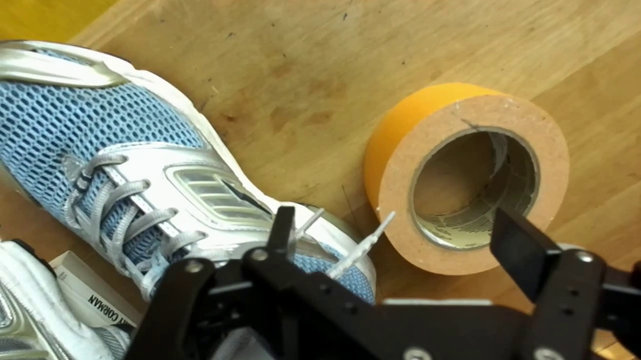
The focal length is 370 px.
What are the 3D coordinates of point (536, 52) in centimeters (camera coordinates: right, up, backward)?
(14.0, 8.5, -24.2)

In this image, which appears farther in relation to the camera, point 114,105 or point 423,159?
point 423,159

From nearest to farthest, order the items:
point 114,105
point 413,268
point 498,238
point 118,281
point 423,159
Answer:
point 498,238 → point 114,105 → point 423,159 → point 118,281 → point 413,268

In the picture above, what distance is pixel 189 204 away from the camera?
17.0cm

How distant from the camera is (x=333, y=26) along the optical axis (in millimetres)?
222

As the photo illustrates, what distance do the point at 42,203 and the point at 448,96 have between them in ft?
0.748

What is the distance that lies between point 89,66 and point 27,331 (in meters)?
0.135

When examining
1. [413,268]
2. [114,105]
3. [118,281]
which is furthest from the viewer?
[413,268]

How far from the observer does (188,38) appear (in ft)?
0.710

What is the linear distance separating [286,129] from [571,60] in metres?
0.196

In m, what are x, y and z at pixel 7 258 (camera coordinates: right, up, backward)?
(-0.164, -0.040, -0.191)

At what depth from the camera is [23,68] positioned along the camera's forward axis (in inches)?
6.53

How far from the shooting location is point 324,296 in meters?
0.089

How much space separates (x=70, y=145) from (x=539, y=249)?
0.206 meters

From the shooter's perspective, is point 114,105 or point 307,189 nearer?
point 114,105

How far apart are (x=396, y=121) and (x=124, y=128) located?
149 mm

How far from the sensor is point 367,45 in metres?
0.229

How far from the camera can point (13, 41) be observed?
0.566 ft

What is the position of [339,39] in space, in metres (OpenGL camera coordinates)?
(0.010, 0.087, -0.226)

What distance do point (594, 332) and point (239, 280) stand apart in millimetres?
90

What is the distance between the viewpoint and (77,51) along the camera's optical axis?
0.181 meters

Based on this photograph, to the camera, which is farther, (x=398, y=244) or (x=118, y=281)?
(x=118, y=281)

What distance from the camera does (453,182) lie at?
271mm
